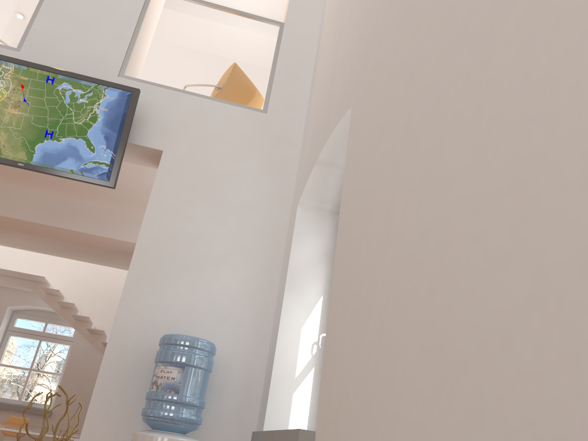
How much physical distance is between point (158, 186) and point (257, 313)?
1.27m

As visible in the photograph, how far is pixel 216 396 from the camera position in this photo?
11.6ft

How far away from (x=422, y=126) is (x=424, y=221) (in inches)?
13.9

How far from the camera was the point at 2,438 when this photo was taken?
8.57 m

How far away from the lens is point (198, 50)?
183 inches

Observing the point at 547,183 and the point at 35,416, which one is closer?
the point at 547,183

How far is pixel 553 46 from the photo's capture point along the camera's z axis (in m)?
0.98

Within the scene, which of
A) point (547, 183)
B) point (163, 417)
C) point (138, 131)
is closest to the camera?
point (547, 183)

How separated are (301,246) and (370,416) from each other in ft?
7.59

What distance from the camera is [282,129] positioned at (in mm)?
4494

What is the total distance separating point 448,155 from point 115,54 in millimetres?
3853

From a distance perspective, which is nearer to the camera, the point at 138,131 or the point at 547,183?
the point at 547,183

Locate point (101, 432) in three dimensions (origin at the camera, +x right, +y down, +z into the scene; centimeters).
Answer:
(-124, 137, 330)

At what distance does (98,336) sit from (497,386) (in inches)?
353

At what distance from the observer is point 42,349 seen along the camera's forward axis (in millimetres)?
11119

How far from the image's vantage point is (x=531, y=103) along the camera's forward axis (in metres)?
1.02

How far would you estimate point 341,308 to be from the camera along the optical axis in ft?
6.73

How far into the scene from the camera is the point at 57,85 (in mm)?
3920

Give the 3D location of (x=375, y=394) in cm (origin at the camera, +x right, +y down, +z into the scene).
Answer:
(24, 51, 149)

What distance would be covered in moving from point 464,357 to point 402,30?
146cm

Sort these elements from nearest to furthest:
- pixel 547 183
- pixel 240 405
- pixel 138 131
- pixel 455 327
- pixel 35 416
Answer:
pixel 547 183
pixel 455 327
pixel 240 405
pixel 138 131
pixel 35 416

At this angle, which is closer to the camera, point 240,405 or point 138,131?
point 240,405

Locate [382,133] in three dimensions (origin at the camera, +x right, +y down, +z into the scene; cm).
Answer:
(35, -35, 203)
